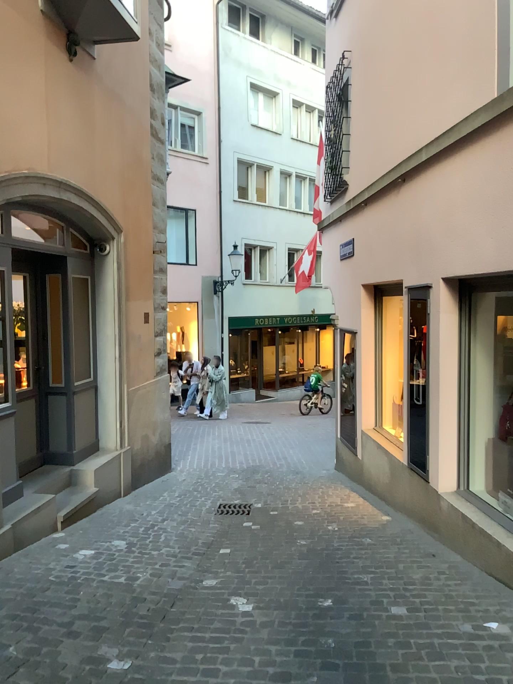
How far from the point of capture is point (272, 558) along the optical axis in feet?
13.8

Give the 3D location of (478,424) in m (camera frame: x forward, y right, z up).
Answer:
(4.58, 1.80, -0.73)

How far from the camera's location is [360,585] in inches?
143

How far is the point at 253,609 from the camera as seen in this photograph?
3.31 metres

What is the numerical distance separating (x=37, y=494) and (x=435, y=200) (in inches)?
162

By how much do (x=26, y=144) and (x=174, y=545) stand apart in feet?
10.9

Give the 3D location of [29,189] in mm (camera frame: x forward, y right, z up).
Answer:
(4352, -1735, 1111)

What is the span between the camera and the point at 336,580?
3744mm

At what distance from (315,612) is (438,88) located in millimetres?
3894

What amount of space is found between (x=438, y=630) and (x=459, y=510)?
140cm

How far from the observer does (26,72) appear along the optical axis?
14.5 feet

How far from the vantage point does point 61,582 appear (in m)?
3.67

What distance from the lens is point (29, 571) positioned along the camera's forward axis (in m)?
3.83

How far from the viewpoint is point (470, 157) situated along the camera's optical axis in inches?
156

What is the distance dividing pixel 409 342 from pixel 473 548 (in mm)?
1753

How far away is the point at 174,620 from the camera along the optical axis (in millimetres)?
3174

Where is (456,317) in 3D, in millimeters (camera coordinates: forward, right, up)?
(4617, 1641, 135)
